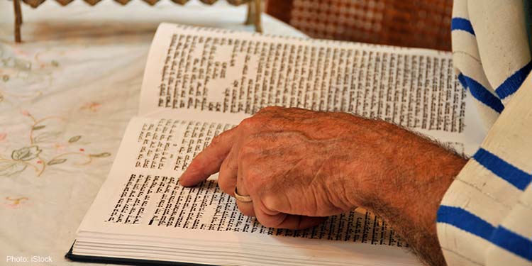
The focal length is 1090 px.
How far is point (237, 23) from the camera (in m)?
1.120
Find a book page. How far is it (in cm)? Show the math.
Pixel: (203, 202)
Edge pixels: (115, 165), (404, 245)
Span in the image = √((404 - 115)² + (245 - 165)²) = 300 px
Actual span ≈ 20.7 cm
Depth = focal length × actual span / span in the image = 1090 × 20.7 / 300 = 75.2 cm
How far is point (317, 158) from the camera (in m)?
0.688
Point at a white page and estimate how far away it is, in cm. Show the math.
Pixel: (309, 80)
Edge pixels: (147, 60), (468, 100)
Span in the image = √((468 - 147)² + (100 - 60)²) = 323 px
Actual span ≈ 26.6 cm
Depth = focal length × actual span / span in the image = 1090 × 26.6 / 323 = 89.8 cm
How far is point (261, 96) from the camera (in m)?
0.882
